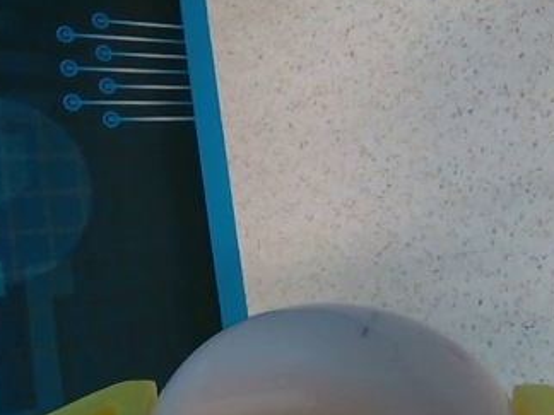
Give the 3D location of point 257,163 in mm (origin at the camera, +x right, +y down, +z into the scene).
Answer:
(-18, -43, 651)

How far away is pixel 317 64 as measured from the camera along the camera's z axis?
0.560 metres

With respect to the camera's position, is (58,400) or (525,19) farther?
(58,400)

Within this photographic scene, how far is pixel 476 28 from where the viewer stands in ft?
1.363

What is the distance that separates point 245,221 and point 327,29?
220 mm

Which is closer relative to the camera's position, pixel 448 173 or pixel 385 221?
pixel 448 173

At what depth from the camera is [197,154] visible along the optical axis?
2.541ft

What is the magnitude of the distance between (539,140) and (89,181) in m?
0.474

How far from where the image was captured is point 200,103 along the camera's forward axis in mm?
762

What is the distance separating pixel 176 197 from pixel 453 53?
0.403m

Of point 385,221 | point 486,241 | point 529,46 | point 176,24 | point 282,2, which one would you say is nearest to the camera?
point 529,46

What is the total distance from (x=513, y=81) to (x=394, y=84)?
0.106m

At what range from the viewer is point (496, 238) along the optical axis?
16.37 inches

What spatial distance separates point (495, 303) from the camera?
0.420m

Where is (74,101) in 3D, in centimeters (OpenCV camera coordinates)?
(-20.9, -11.1, 71.0)

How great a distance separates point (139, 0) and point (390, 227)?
0.438 metres

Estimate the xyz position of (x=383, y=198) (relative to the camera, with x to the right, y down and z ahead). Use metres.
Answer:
(0.081, -0.007, 0.503)

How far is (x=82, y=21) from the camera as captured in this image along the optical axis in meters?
0.727

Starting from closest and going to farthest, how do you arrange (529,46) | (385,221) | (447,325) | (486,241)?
(529,46)
(486,241)
(447,325)
(385,221)

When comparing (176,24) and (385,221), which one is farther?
(176,24)

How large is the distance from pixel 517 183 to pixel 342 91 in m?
0.182

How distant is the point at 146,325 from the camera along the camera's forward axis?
715 millimetres

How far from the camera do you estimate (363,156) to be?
51.9cm
